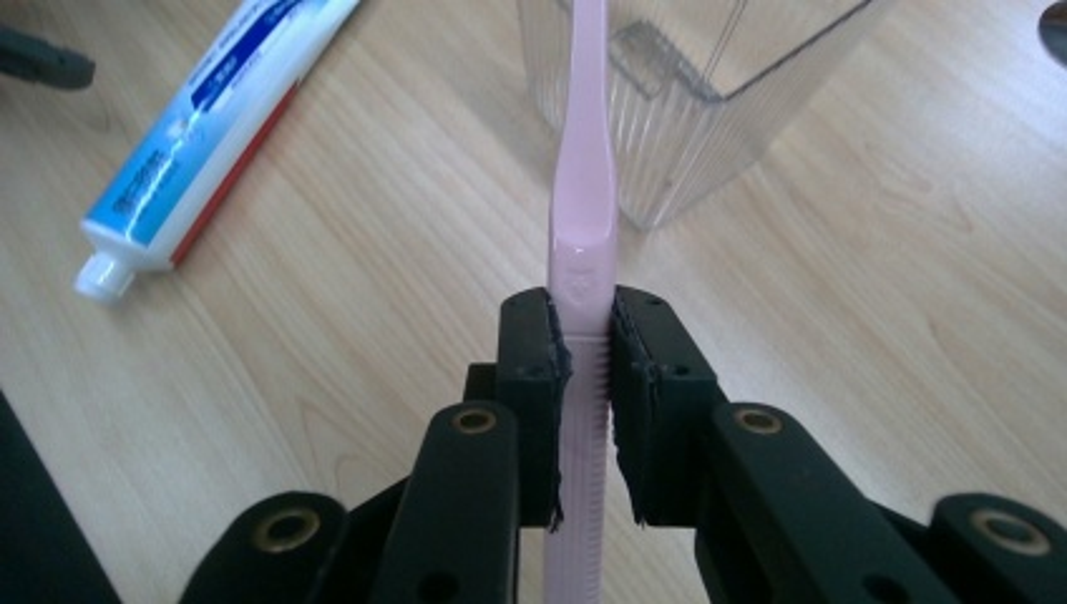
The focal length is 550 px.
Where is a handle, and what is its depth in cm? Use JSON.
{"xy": [585, 162], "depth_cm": 9.9}
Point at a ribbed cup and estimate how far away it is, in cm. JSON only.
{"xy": [703, 101], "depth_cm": 15.2}
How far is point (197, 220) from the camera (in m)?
0.25
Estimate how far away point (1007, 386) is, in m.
0.23
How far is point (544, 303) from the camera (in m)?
0.10
